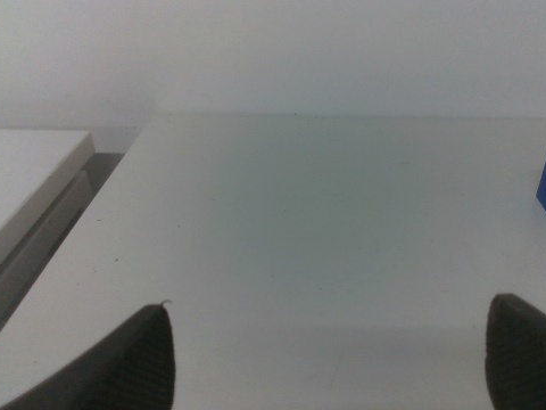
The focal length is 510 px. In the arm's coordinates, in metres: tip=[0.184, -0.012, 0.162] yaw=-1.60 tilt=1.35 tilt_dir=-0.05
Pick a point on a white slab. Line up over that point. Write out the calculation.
White slab: at (6, 195)
Going straight down, the gripper lands: below the image
Error right in the image ~ -0.262 m
Error up in the image ~ 0.304 m
Image right, in the arm's axes = (cos(yaw), sin(yaw)) = (cos(-1.60), sin(-1.60)) = (-0.029, -1.000)
Image up, in the arm's axes = (-sin(yaw), cos(yaw)) = (1.000, -0.029)
Move = error right * image right + error up * image up = -0.262 * (-0.029, -1.000) + 0.304 * (1.000, -0.029) = (0.312, 0.253) m
New position = tip + move = (0.184, -0.012) + (0.312, 0.253) = (0.496, 0.241) m
Length of the move = sqrt(0.312**2 + 0.253**2) = 0.402 m
Lined up already (within 0.02 m)? 0.402 >= 0.02, so no
